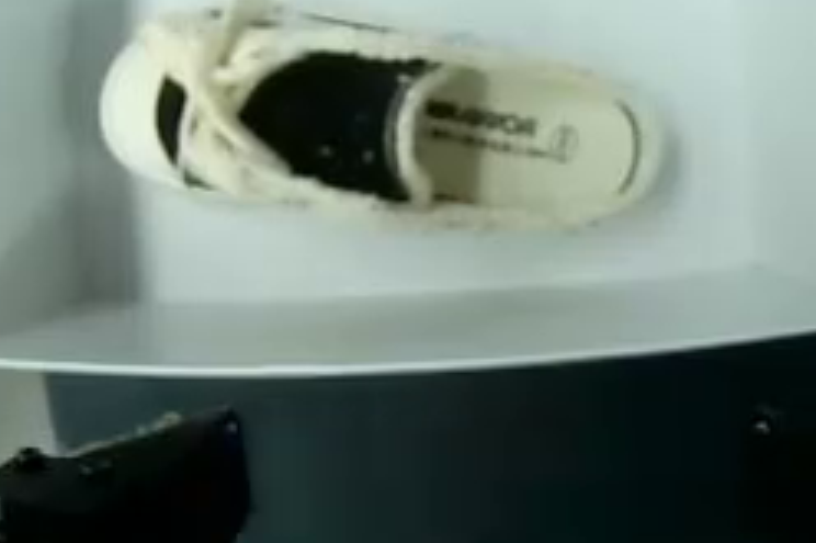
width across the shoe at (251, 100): 72 millimetres
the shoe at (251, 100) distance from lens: 277 millimetres
